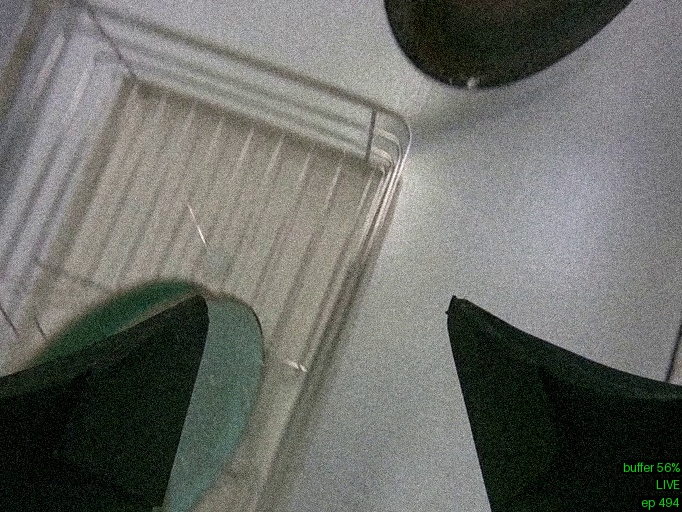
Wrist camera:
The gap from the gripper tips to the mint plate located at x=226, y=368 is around 0.204 m.
